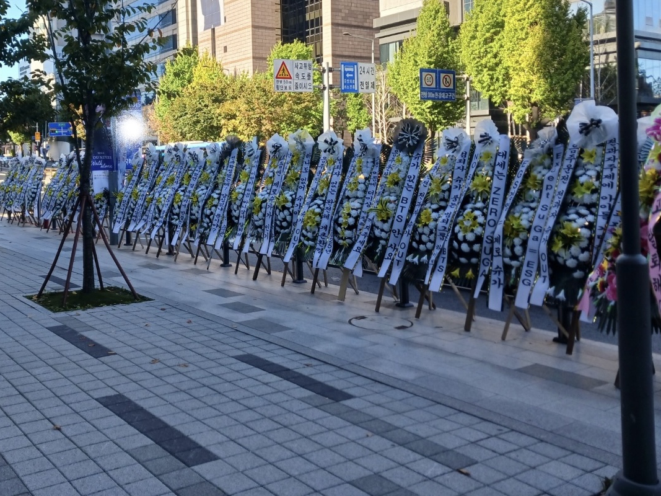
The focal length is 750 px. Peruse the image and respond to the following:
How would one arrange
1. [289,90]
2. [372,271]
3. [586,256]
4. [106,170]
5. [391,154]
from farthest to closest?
[289,90]
[106,170]
[372,271]
[391,154]
[586,256]

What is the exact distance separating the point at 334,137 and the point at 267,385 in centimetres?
494

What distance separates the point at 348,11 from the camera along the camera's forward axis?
68.7m

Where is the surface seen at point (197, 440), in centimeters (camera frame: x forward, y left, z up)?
(509, 91, -131)

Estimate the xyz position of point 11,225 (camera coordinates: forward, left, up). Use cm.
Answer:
(2381, 1015, 72)

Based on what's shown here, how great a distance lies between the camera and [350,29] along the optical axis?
68.7 meters

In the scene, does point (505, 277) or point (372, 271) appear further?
point (372, 271)

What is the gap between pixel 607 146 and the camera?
676 cm

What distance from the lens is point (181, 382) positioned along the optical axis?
255 inches

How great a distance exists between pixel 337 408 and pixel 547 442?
5.25 ft

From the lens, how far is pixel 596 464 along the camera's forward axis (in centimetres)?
460

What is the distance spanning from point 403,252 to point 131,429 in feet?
13.9

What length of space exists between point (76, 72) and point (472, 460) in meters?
7.51

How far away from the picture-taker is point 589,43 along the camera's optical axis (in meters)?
41.8

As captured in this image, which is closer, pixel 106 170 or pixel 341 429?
pixel 341 429

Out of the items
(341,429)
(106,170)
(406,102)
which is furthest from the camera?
(406,102)

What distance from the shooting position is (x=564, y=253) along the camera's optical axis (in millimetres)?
6798

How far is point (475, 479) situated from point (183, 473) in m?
1.75

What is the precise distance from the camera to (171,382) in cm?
646

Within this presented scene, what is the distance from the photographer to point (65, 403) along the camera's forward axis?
19.5 ft

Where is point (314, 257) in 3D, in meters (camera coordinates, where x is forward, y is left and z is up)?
(10.13, 0.22, -0.13)

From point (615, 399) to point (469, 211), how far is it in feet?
8.64

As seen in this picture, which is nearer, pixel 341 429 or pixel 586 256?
pixel 341 429
